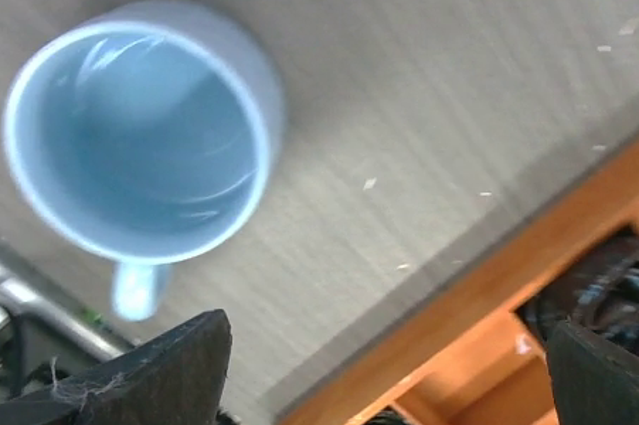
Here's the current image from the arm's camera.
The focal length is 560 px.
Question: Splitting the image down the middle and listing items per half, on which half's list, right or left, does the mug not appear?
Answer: right

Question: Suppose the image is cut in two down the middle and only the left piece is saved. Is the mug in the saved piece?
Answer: yes

